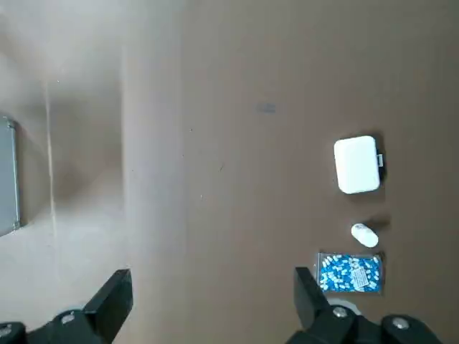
**Question:** What's the camera depth reading for the small white box? Roughly is fine.
**Answer:** approx. 531 mm

**Question:** The small white box less wide than 200 mm? (yes/no)
**Answer:** yes

